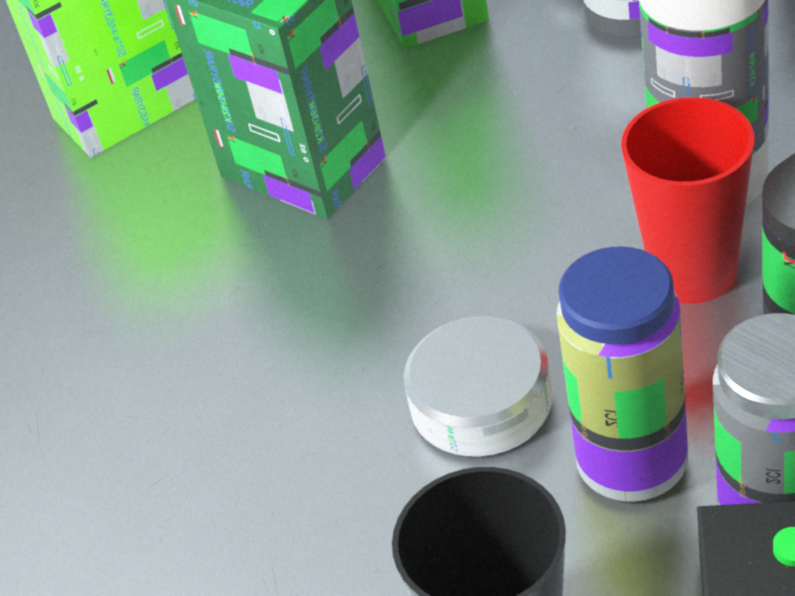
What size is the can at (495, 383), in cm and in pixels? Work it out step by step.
True size ≈ 8.3 cm
Endpoints: (407, 396), (549, 376)
Apparent size = √((549 − 407)² + (396 − 376)²) = 143 px
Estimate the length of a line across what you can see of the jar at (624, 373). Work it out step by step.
True size ≈ 6.1 cm
Endpoints: (566, 381), (682, 366)
Apparent size = √((682 − 566)² + (381 − 366)²) = 117 px
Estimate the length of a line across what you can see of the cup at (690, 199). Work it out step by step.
True size ≈ 6.8 cm
Endpoints: (631, 192), (745, 207)
Apparent size = √((745 − 631)² + (207 − 192)²) = 115 px
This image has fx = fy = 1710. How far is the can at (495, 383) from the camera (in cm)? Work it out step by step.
Distance = focal length × true size / apparent size = 1710 × 8.3 / 143 = 99.3 cm
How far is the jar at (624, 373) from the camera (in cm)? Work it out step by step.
Distance = focal length × true size / apparent size = 1710 × 6.1 / 117 = 89.2 cm
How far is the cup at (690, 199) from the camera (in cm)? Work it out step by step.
Distance = focal length × true size / apparent size = 1710 × 6.8 / 115 = 101.1 cm
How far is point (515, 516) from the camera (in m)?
0.864
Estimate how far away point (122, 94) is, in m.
1.220
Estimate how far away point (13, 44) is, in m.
1.347
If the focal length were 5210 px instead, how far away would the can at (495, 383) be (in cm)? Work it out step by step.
Distance = focal length × true size / apparent size = 5210 × 8.3 / 143 = 302.4 cm
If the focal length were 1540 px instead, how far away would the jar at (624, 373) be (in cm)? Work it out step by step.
Distance = focal length × true size / apparent size = 1540 × 6.1 / 117 = 80.3 cm
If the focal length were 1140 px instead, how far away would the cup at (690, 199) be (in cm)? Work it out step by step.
Distance = focal length × true size / apparent size = 1140 × 6.8 / 115 = 67.4 cm
